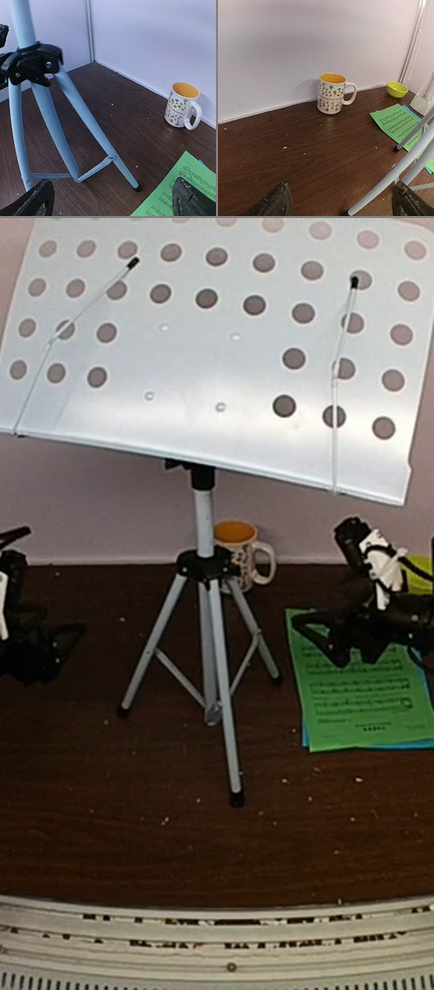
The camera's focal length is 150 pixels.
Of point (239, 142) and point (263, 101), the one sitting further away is point (263, 101).
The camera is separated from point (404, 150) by 40.1 cm.
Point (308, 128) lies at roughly 45.0 cm from the camera.
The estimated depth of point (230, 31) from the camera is 33.2 cm.
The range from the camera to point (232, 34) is 34.0 cm.
